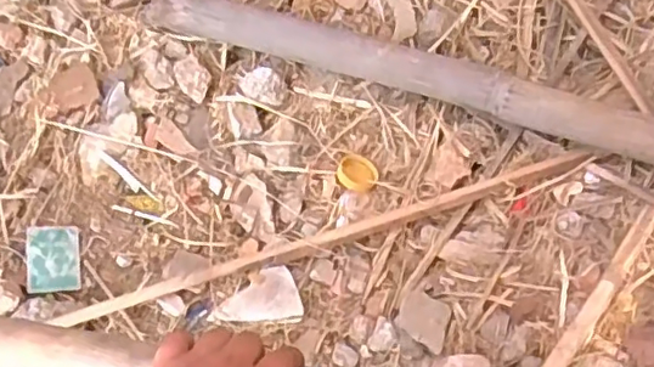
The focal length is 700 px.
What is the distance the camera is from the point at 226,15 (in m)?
0.72

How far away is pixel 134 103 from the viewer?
736 mm

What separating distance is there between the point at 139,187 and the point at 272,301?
0.599ft

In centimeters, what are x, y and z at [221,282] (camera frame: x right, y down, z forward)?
(-10.0, 9.4, 66.4)

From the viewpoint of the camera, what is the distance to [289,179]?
703 mm

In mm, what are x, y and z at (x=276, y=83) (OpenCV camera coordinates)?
(-52, -103, 715)

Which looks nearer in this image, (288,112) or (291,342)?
(291,342)

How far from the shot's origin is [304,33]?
71.0 centimetres

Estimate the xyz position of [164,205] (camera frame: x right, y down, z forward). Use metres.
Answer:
(-0.163, 0.023, 0.698)

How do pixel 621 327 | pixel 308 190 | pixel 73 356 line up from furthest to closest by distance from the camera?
pixel 308 190
pixel 621 327
pixel 73 356

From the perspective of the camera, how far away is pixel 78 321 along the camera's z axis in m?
0.65

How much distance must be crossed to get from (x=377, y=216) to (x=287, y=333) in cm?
14.0

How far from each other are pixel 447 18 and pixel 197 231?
34.5 cm

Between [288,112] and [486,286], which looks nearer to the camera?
[486,286]

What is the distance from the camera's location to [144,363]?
0.53 meters

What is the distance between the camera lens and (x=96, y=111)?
0.73 metres

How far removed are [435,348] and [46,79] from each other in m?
0.49

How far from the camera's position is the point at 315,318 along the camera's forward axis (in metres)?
0.65

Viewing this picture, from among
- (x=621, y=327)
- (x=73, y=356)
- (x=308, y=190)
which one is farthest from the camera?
(x=308, y=190)

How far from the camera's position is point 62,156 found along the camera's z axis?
71.7 cm

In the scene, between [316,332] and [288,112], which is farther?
[288,112]

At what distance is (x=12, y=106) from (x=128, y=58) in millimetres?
128

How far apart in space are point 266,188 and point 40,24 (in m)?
0.32
